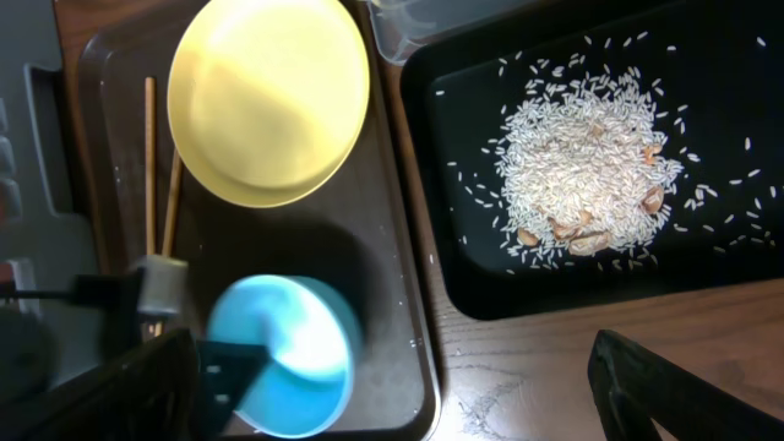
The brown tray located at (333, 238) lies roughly 23.6 cm from the fingertips.
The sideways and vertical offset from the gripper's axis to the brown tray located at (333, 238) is 4.6 cm left and 7.9 cm down.
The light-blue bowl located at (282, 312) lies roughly 24.3 cm from the fingertips.
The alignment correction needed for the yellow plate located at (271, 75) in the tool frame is 10.1 cm left and 4.2 cm up.
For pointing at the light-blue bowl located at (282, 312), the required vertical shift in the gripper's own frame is down.
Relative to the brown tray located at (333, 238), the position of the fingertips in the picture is lower.
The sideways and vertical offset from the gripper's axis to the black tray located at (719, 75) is 20.8 cm right and 5.0 cm up.
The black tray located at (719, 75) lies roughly 28.9 cm from the fingertips.
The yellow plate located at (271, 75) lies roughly 30.4 cm from the fingertips.
